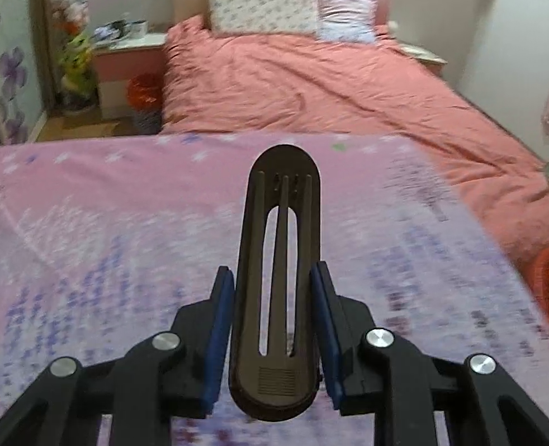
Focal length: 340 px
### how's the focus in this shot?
Sharp up close, blurry background

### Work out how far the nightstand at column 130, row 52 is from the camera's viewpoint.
Depth: 5.2 feet.

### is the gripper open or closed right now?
It's mostly closed, with the fingers on either side of a dark slotted object.

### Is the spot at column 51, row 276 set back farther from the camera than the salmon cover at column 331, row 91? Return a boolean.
False

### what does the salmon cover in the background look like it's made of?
It looks like soft, wrinkled fabric.

